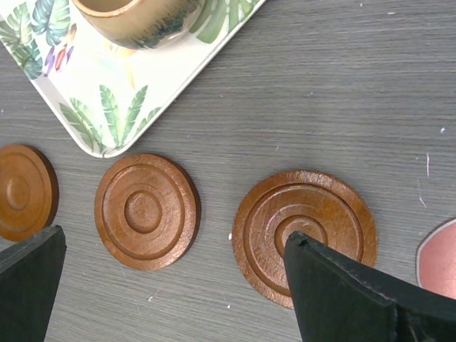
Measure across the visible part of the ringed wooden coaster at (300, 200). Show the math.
Actual span ≈ 10.8 cm
Edge pixels: (237, 264), (362, 200)
Span in the image = sqrt((362 - 237)^2 + (264 - 200)^2) = 140 px
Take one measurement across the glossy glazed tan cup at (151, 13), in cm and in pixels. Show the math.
Actual span ≈ 8.7 cm
Edge pixels: (82, 13), (198, 13)
Span in the image = 198 - 82 = 116 px
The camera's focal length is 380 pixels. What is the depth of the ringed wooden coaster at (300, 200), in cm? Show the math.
Distance = focal length * actual span / span in the image = 380 * 10.8 / 140 = 29.3 cm
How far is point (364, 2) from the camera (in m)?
0.275
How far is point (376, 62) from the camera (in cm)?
27.3
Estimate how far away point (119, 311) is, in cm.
38.1
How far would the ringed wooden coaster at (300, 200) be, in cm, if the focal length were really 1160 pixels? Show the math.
Distance = focal length * actual span / span in the image = 1160 * 10.8 / 140 = 89.5 cm
